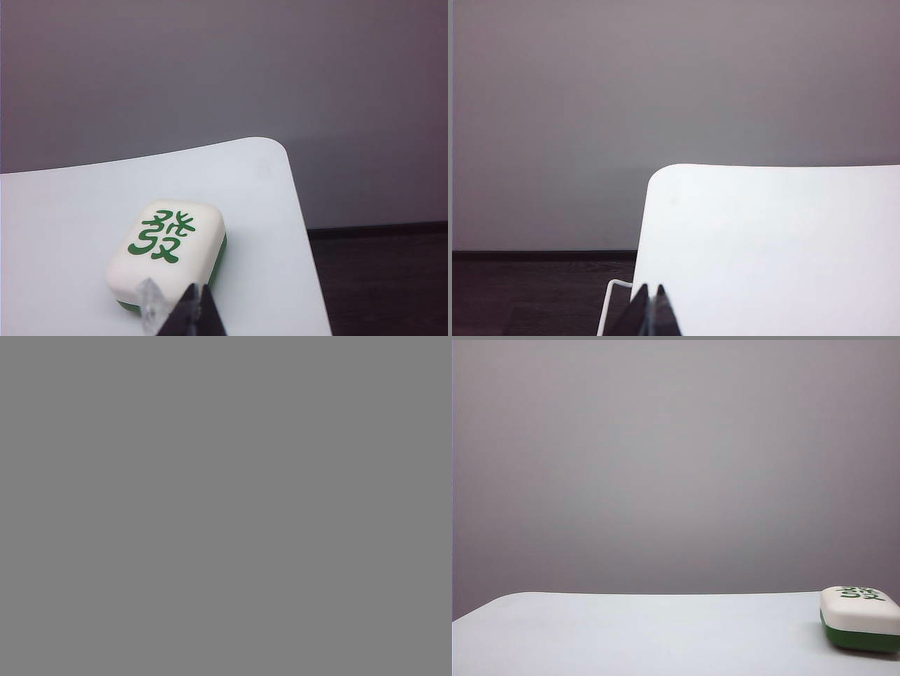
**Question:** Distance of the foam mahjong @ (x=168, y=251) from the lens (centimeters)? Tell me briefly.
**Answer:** Depth: 26.5 centimetres.

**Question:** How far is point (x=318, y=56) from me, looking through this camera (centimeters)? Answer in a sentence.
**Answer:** It's roughly 71.3 centimetres from the lens.

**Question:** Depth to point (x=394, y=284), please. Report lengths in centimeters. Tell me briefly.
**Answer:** Roughly 111.6 centimetres.

